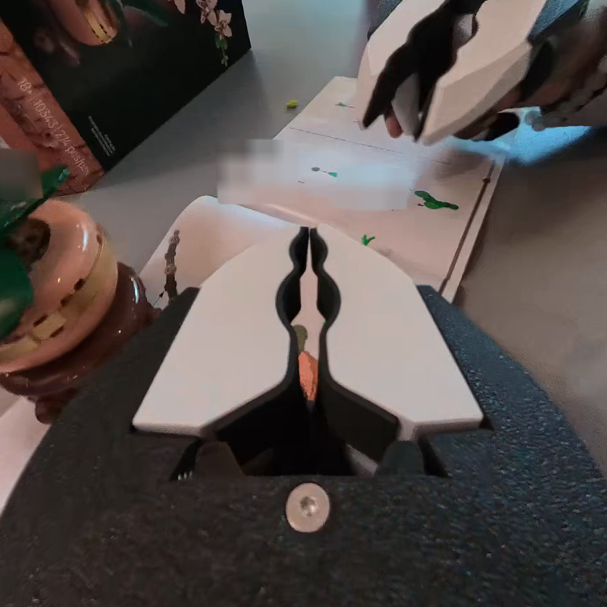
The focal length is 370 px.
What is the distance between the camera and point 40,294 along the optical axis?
0.146 metres

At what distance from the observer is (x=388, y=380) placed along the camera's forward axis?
0.074m

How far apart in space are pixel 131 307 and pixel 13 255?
0.063 m

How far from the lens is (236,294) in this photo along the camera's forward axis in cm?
9.5

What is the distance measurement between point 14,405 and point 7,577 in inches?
7.26

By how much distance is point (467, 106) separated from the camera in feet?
0.441

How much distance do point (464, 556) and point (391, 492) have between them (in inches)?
0.41

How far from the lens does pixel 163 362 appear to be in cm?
7.9

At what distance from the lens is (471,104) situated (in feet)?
0.440

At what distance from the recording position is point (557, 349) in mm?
180

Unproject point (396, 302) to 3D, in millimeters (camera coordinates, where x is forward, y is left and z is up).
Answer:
(91, -23, 1)

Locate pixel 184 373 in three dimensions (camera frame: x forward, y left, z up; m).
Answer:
(0.077, 0.024, -0.013)

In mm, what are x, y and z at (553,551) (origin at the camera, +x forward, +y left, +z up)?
(50, -31, -30)

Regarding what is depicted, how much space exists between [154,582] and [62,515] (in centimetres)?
2.0

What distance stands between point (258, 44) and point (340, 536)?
19.10 inches

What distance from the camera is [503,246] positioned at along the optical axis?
213 millimetres

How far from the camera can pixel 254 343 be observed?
8.2cm

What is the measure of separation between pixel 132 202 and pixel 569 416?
0.974 ft
